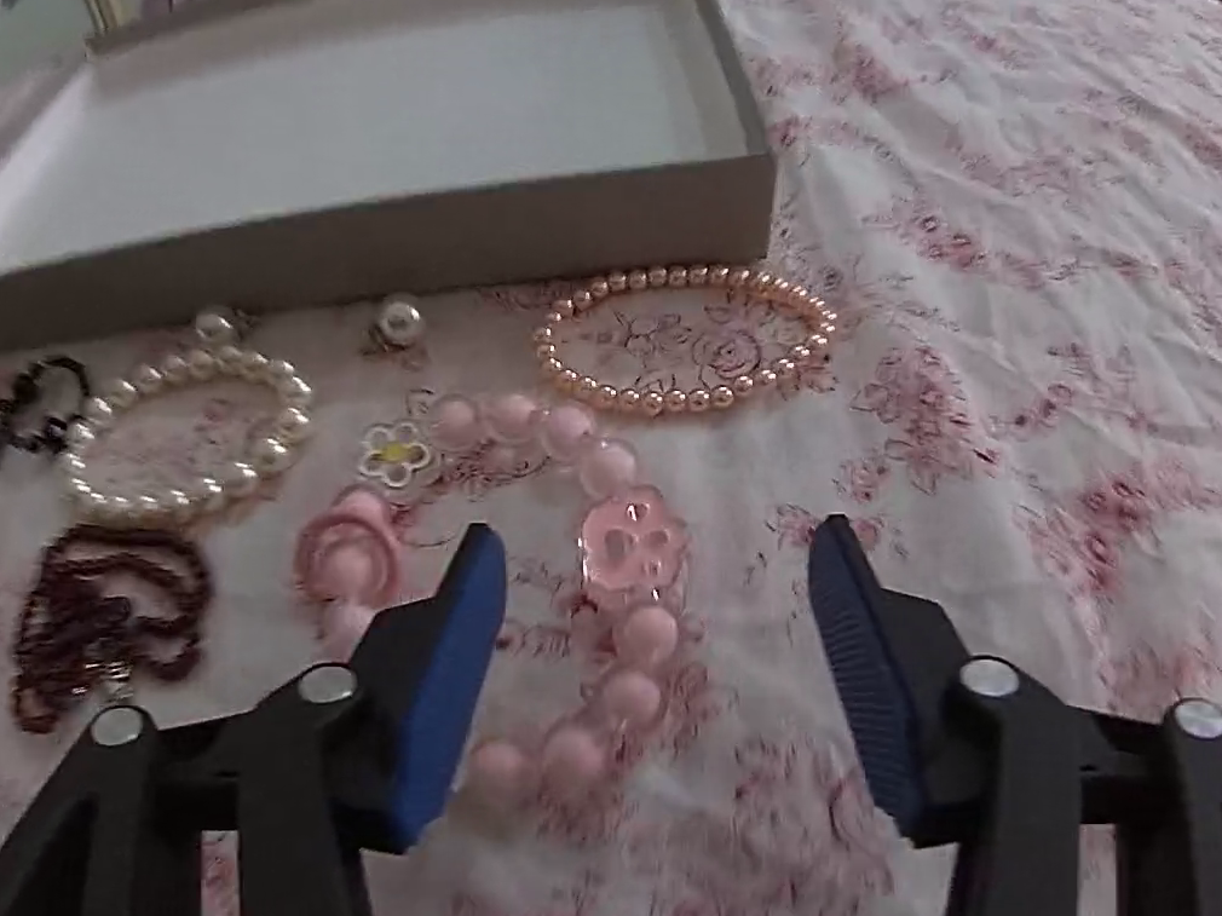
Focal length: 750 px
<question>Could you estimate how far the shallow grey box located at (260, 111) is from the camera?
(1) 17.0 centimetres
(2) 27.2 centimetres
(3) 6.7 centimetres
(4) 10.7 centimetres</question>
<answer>2</answer>
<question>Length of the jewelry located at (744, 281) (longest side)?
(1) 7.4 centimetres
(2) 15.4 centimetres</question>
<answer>1</answer>
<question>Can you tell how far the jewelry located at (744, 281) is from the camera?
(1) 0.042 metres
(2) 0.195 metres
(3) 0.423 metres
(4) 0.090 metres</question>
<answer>2</answer>
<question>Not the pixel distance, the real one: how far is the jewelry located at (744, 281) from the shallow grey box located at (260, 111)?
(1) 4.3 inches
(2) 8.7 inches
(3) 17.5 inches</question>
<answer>2</answer>
